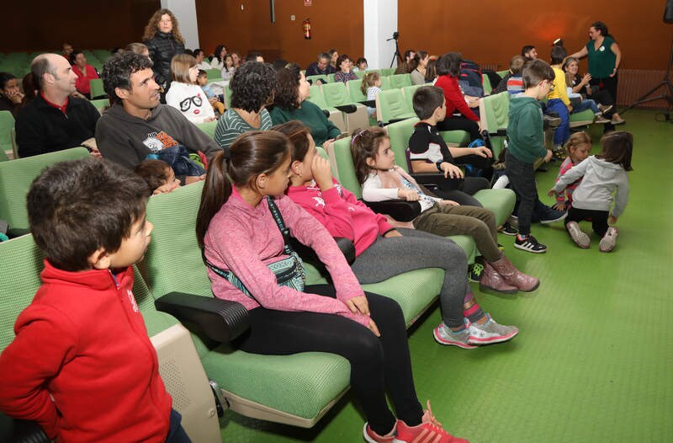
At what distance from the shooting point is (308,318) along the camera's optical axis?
65.1 inches

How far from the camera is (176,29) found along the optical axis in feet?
15.3

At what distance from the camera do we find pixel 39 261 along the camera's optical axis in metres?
1.41

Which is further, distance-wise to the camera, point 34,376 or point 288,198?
point 288,198

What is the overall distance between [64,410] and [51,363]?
153mm

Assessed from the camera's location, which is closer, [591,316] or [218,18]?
[591,316]

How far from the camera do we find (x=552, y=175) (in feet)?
17.1

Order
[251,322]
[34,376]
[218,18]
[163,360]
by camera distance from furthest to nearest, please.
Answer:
1. [218,18]
2. [251,322]
3. [163,360]
4. [34,376]

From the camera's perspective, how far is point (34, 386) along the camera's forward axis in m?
1.05

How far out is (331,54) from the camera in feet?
33.0

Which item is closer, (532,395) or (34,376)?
(34,376)

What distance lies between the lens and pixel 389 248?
7.30 ft

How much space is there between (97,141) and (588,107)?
6.24m

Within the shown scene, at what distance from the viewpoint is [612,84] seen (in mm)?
8422

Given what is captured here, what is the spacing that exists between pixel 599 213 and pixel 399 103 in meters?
2.62

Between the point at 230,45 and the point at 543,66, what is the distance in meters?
13.0

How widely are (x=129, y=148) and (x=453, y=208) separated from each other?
1693 mm

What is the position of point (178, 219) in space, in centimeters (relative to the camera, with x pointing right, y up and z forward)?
(-55, 1, 177)

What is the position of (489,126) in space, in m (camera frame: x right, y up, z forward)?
(1.29, 0.80, 4.27)

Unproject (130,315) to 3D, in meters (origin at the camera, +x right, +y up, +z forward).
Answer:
(-0.49, -0.22, 1.21)

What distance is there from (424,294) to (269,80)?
155 cm

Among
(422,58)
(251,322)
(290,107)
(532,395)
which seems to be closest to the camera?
(251,322)

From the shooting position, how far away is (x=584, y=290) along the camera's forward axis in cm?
290
